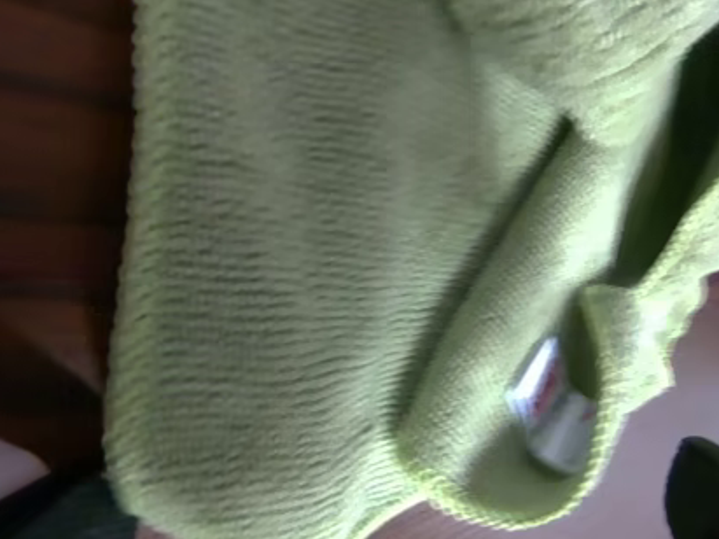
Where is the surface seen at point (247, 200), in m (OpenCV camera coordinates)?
(-0.019, -0.012, 0.100)

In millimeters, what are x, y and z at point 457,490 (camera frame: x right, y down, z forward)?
(22, 49, 124)

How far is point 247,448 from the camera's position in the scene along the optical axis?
10.1cm

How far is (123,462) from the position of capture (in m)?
0.090

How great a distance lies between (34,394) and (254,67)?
2.51 inches

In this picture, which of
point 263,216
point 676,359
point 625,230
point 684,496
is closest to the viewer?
point 684,496

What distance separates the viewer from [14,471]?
90 mm

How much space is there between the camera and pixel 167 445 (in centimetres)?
9.3

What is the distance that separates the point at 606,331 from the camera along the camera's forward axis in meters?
0.143

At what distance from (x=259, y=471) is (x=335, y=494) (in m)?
0.020

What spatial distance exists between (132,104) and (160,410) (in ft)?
0.159

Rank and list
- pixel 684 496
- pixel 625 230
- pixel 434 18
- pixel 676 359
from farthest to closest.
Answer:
1. pixel 676 359
2. pixel 625 230
3. pixel 434 18
4. pixel 684 496

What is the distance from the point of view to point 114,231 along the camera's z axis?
0.300ft

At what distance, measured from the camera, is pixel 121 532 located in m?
0.094

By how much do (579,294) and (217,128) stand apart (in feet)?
0.334

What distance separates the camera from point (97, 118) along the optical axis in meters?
0.086

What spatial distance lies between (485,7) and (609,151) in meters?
0.052

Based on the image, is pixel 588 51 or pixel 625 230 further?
pixel 625 230

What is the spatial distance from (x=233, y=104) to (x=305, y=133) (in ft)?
0.050

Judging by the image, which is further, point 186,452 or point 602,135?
point 602,135

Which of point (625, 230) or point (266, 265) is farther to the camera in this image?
point (625, 230)

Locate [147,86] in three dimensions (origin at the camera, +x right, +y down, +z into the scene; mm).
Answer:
(-33, -28, 90)

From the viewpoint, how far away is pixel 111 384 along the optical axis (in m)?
0.094
